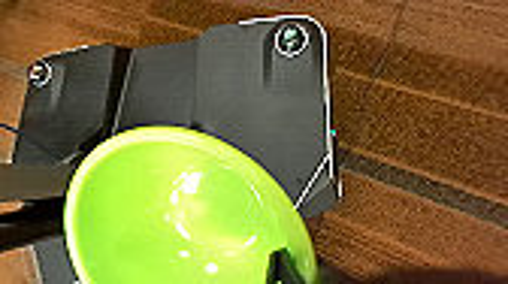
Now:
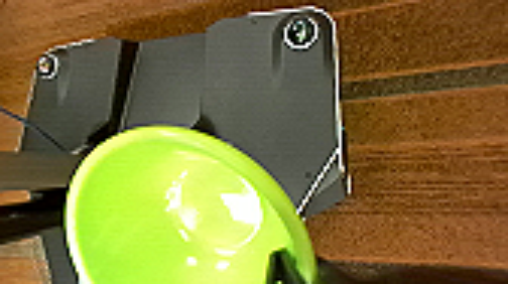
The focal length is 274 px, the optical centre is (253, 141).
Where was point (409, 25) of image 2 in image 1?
[442, 128]
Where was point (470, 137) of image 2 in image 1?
[443, 259]
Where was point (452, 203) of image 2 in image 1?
out of view
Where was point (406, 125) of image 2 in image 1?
[391, 219]
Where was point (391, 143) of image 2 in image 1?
[369, 229]
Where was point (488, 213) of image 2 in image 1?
out of view
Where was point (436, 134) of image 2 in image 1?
[414, 241]
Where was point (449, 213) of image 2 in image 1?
out of view
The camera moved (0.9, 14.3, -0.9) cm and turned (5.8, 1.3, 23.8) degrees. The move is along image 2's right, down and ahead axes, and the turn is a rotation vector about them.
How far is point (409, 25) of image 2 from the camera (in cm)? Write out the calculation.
Match in image 1: (442, 128)
Lens distortion: small
Corrected for the turn = (442, 128) rotated by (-5.8, -1.3, -23.8) degrees = (416, 83)
Parallax in y = 83 - 25 = 58 px
Pixels from centre = 83 - 141 = -58 px
Depth = (focal length * move down - pixels from centre * move ahead) / parallax = (274 * 14.3 - (-58) * (-0.9)) / 58 = (3918.2 - 52.2) / 58 = 3866 / 58 = 66.7 cm
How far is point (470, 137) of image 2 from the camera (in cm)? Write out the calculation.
Match in image 1: (443, 259)
Lens distortion: small
Corrected for the turn = (443, 259) rotated by (-5.8, -1.3, -23.8) degrees = (478, 201)
Parallax in y = 201 - 137 = 64 px
Pixels from centre = 201 - 141 = 60 px
Depth = (focal length * move down - pixels from centre * move ahead) / parallax = (274 * 14.3 - 60 * (-0.9)) / 64 = (3918.2 - (-54)) / 64 = 3972.2 / 64 = 62.1 cm
